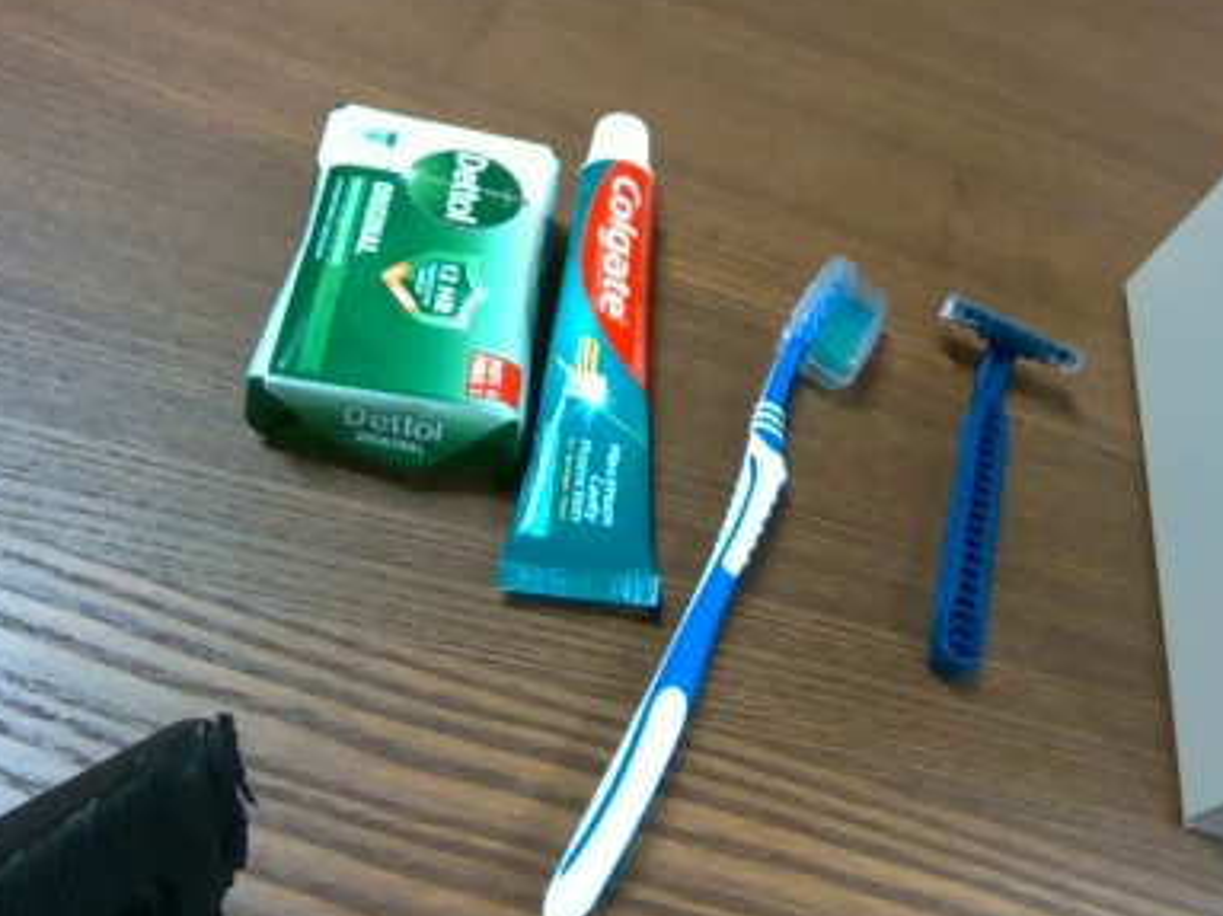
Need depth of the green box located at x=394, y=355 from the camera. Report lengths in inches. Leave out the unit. 8
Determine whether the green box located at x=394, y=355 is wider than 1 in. yes
